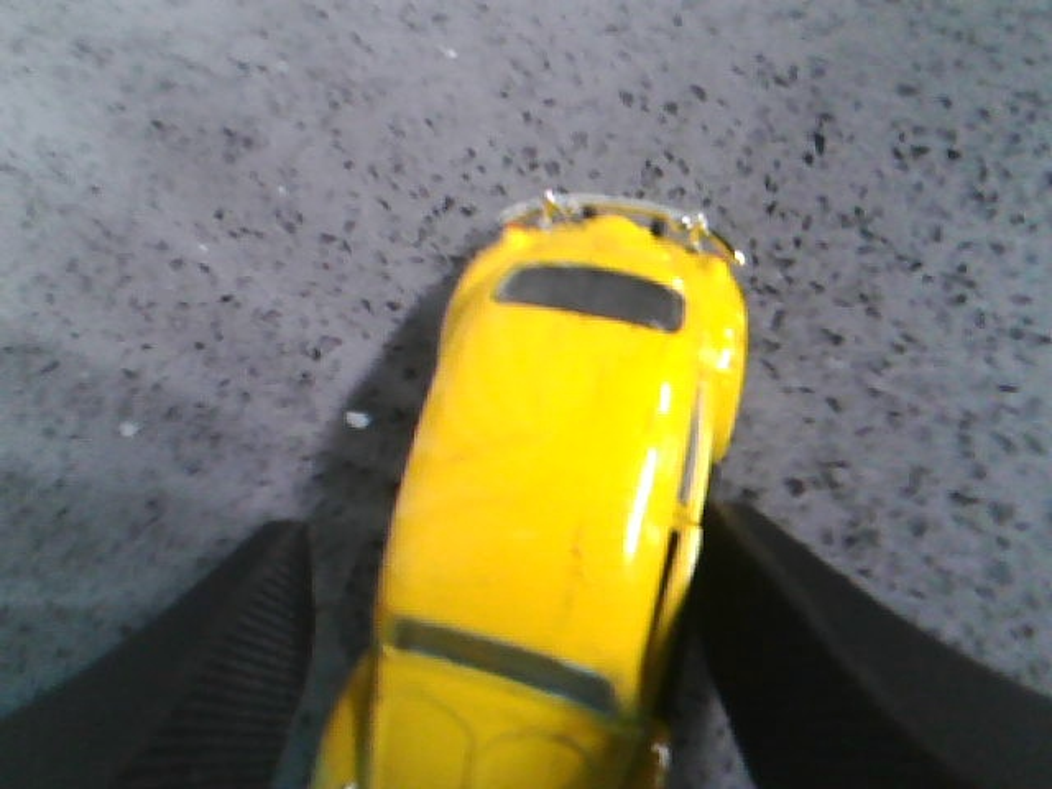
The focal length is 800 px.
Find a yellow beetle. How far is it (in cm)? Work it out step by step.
Pixel: (576, 426)
Edge pixels: (403, 480), (701, 539)
Size in pixels = sqrt((701 - 403)^2 + (539 - 480)^2) = 304 px
Physical size ≈ 4.2 cm
Distance from the camera = focal length * physical size / size in pixels = 800 * 4.2 / 304 = 11.1 cm
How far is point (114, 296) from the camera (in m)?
0.169
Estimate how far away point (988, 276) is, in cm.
14.4
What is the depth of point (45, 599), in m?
0.158
